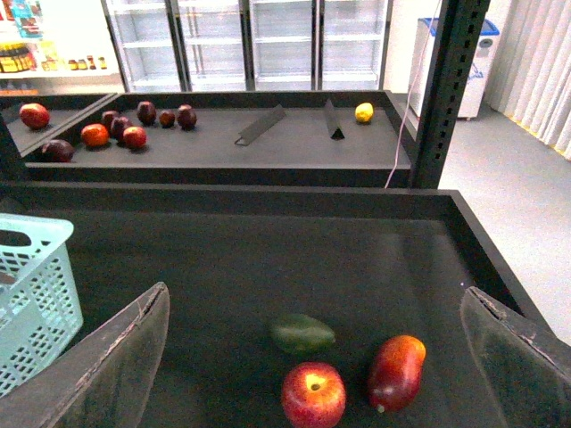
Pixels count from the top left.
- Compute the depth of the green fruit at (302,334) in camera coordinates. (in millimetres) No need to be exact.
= 518
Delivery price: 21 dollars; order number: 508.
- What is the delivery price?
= The delivery price is 21 dollars.
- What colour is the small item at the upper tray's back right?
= yellow
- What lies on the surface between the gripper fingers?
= two red fruits and a dark green item
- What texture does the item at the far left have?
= rows of small holes
